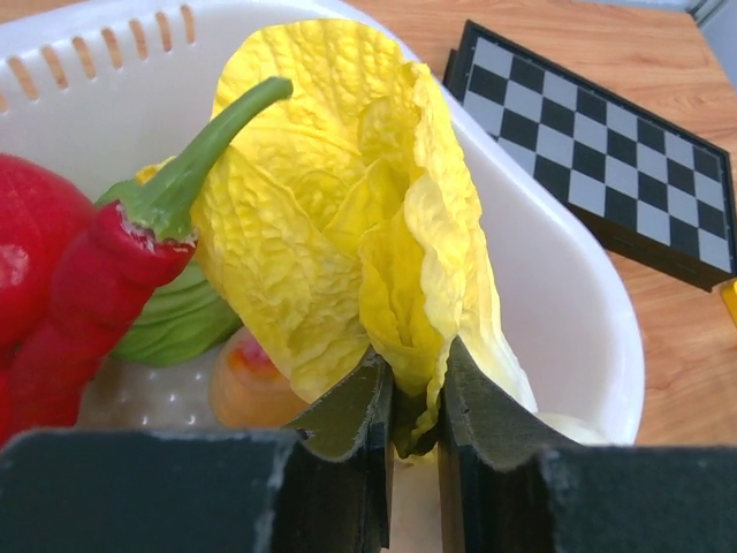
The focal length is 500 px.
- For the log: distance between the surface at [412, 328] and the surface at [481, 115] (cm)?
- Around 34.7 cm.
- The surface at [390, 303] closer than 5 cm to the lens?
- No.
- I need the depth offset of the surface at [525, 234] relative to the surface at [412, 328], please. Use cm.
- Around 15.2 cm.
